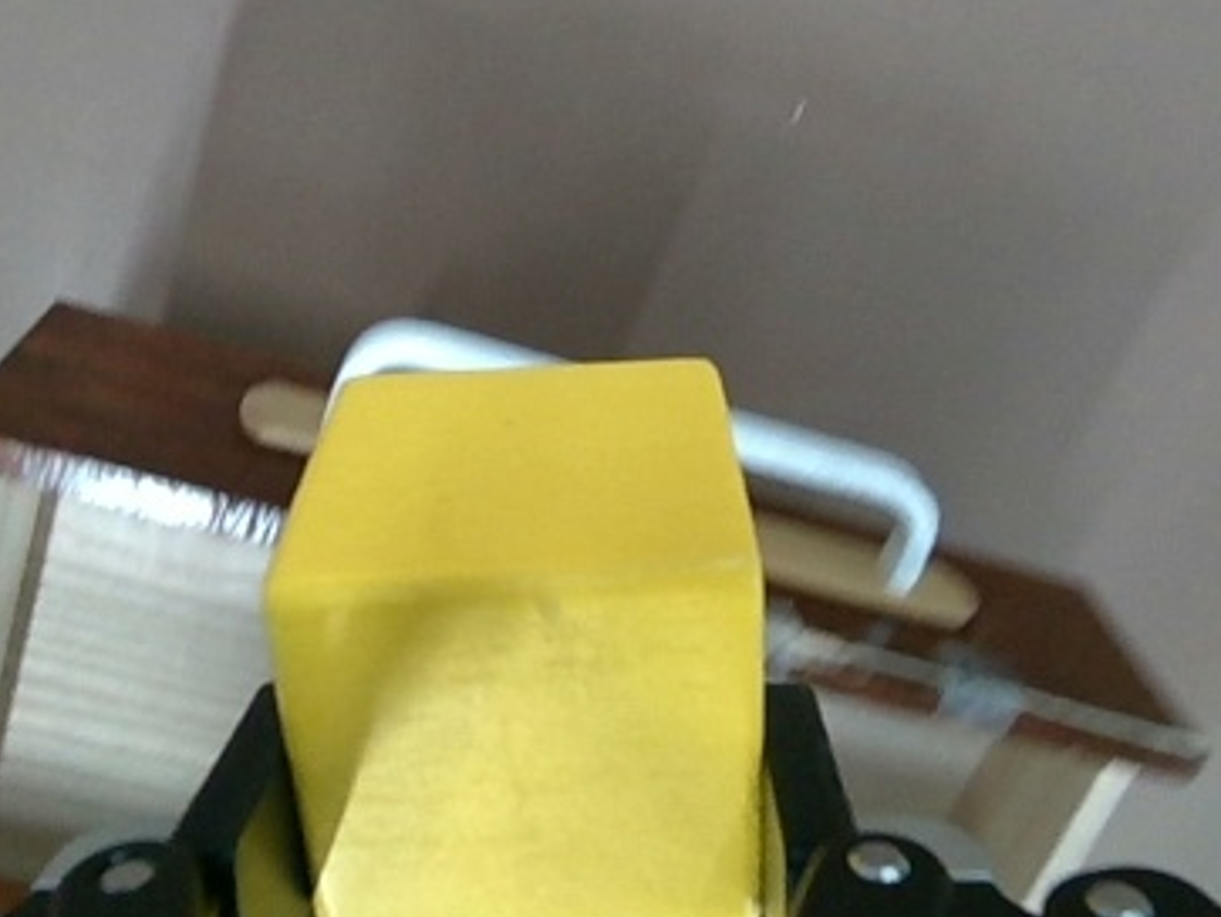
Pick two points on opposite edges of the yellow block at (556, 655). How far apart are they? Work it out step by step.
Actual span ≈ 4.9 cm
Opposite edges: (276, 664), (765, 649)
Span in the image = √((765 - 276)² + (664 - 649)²) = 489 px
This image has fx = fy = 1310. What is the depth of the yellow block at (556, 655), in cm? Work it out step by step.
Distance = focal length × actual span / span in the image = 1310 × 4.9 / 489 = 13.1 cm
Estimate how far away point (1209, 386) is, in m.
0.518
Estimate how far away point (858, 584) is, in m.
0.355
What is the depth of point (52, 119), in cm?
44.5
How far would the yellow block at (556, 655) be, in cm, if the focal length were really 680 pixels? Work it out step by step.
Distance = focal length × actual span / span in the image = 680 × 4.9 / 489 = 6.8 cm
